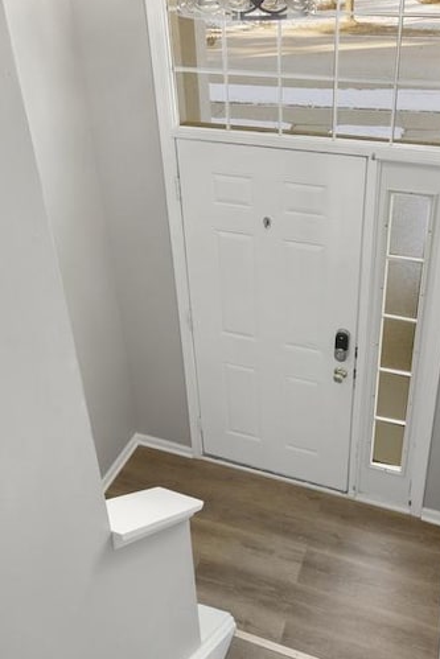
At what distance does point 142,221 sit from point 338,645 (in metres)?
2.41

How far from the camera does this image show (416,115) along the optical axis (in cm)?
261

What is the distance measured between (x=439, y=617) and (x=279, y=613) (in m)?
0.83

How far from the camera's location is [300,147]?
2.85m

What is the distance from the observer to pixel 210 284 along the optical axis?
11.6ft

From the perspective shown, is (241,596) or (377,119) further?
(241,596)

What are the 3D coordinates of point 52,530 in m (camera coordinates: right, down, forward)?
(-0.35, 0.41, 1.44)

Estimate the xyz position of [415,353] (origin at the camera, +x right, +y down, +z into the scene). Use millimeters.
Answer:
(1052, 116, 3226)

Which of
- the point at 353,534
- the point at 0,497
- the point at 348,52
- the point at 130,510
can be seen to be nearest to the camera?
the point at 0,497

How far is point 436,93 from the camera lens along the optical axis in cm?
252

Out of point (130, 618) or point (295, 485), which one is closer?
point (130, 618)

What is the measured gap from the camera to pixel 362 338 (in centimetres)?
329

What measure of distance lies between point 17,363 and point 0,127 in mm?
437

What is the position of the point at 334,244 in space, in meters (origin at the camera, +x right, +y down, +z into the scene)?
(0.60, -0.45, 3.07)

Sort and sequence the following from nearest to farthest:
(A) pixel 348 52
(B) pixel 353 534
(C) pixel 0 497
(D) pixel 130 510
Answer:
1. (C) pixel 0 497
2. (D) pixel 130 510
3. (A) pixel 348 52
4. (B) pixel 353 534

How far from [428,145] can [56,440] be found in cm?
211

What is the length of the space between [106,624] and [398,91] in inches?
89.9

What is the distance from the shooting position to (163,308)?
12.3 feet

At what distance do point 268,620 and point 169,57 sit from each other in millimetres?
2914

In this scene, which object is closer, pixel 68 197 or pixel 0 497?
pixel 0 497

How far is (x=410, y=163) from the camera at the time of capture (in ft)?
8.80

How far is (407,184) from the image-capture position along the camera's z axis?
2756 millimetres

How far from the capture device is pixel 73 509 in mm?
1506
